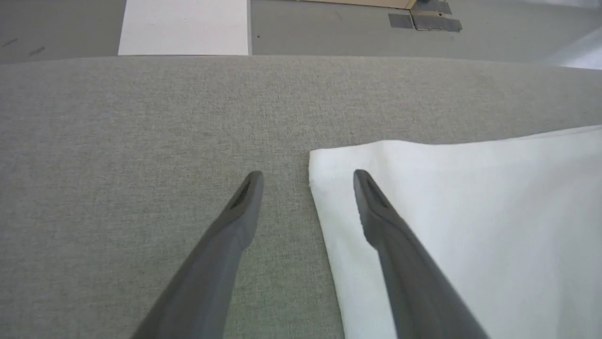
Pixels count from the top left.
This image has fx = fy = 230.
lens-to-pale rectangular panel @ <184, 26> distance (cm): 42
depth of point <530, 129> (cm): 19
depth to point <52, 177> (cm): 14
point <412, 147> camera distance (cm): 17
point <136, 42> camera range (cm): 40
depth to point <454, 121> (cm): 19
viewer distance to point <365, 62> (cm): 20
